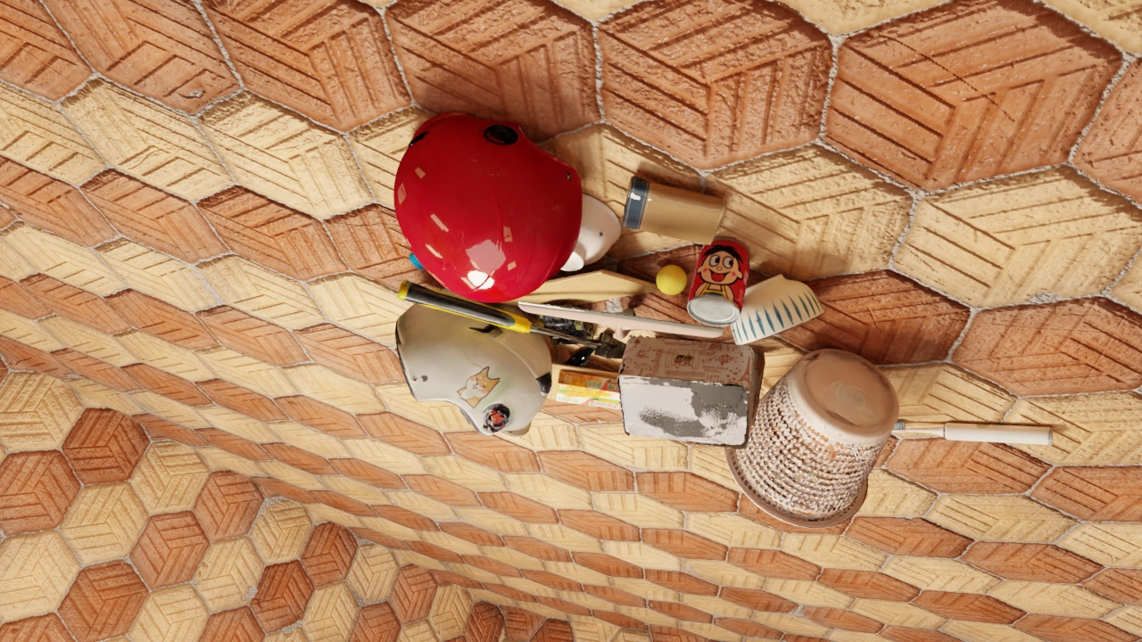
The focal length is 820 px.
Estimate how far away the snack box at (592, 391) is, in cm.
138.8
